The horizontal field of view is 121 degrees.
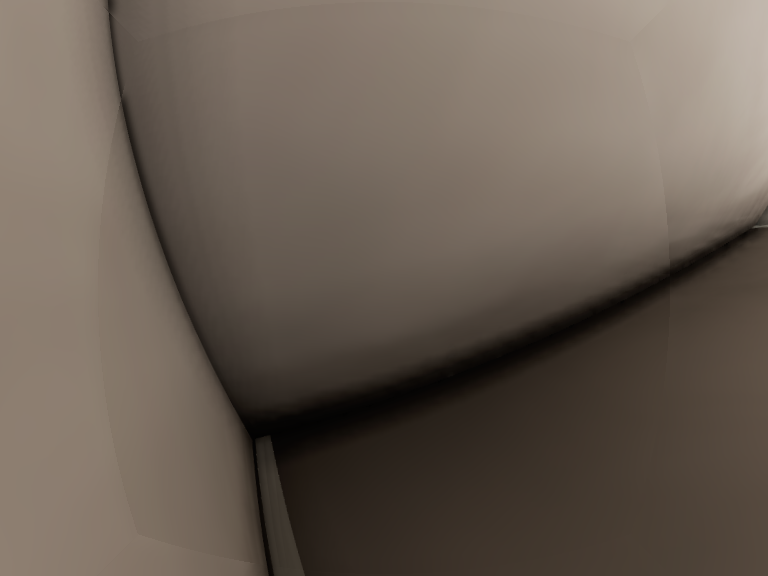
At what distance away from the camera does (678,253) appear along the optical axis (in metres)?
0.52

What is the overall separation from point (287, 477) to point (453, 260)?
0.665 ft

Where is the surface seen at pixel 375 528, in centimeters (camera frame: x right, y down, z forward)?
(-0.5, 13.6, 17.5)

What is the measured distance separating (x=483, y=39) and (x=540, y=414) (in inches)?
10.35

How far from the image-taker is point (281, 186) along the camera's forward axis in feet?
0.49

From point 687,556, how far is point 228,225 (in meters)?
0.26

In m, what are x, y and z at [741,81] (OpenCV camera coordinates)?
(0.420, -0.243, 0.227)

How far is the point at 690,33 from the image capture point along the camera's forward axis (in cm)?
15.9

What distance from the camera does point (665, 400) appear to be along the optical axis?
0.702 feet

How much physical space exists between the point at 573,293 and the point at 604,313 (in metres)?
0.16

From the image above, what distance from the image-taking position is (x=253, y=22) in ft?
0.32

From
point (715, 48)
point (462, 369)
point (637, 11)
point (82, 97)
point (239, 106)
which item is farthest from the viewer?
point (462, 369)

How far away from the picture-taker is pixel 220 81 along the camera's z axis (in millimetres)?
107

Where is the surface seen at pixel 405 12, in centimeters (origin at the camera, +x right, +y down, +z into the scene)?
(0.8, -10.7, 11.3)

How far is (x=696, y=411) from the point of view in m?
0.18

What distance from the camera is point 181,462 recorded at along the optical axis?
94mm

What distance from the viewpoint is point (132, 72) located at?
0.09 meters

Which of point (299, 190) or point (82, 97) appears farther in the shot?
point (299, 190)

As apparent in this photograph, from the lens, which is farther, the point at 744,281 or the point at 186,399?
the point at 744,281

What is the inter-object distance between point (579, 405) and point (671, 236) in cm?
37.6

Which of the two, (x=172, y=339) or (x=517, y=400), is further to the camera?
(x=517, y=400)

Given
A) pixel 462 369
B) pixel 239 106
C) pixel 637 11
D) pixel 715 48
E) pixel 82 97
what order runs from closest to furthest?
pixel 82 97 → pixel 239 106 → pixel 637 11 → pixel 715 48 → pixel 462 369

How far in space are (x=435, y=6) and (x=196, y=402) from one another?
0.645 feet
